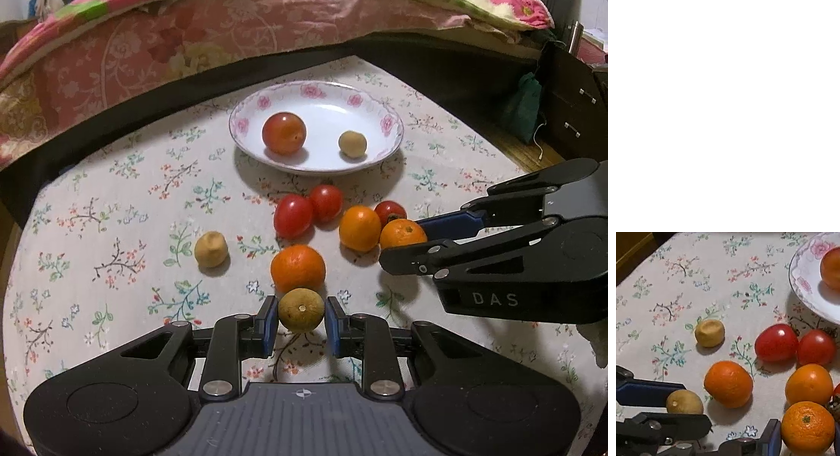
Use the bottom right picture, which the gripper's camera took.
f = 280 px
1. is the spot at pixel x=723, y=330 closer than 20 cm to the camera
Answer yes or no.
no
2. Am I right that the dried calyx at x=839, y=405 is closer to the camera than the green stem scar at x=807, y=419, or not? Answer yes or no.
no
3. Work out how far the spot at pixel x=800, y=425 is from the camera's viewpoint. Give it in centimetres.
13.2 cm
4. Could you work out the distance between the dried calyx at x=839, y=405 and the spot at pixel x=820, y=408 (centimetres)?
3.0 cm
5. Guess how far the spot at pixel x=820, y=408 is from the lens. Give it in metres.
0.138 m
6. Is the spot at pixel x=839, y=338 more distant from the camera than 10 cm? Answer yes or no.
yes
